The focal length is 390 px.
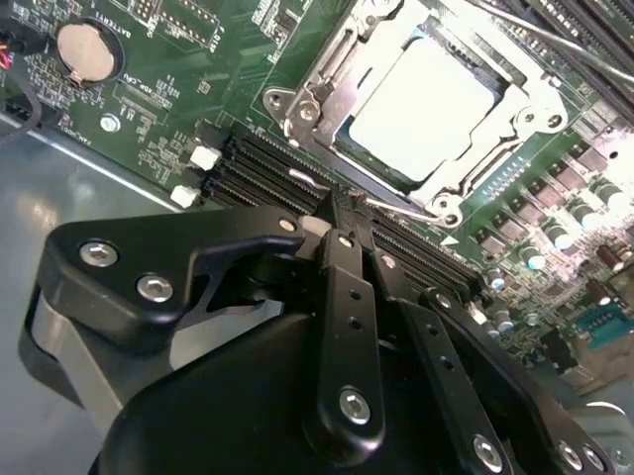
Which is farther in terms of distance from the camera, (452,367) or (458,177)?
(458,177)

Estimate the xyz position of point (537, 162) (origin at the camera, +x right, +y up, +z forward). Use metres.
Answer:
(0.092, 0.030, 0.162)

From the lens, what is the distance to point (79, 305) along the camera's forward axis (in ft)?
0.21

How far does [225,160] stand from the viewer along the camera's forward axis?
0.16 meters

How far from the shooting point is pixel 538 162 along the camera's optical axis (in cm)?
16.2

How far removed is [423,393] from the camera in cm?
7.7

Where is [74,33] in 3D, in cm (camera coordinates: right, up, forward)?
(-8.4, 7.1, 13.7)

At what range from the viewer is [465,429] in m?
0.07

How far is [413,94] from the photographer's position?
14.1 cm

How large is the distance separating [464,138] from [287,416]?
0.13 m

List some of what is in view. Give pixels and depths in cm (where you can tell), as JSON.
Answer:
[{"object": "thin wire lever", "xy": [413, 214]}, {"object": "round coin battery", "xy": [84, 48], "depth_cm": 13.9}, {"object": "cpu cover", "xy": [347, 59], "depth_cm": 13.8}]

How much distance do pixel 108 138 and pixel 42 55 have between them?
0.04m

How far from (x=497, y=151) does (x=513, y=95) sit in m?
0.02

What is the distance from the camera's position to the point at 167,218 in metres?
0.09

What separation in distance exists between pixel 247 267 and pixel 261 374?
0.04 meters

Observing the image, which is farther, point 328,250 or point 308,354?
point 328,250

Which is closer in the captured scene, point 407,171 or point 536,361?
point 407,171

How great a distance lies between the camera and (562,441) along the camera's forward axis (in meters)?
0.08
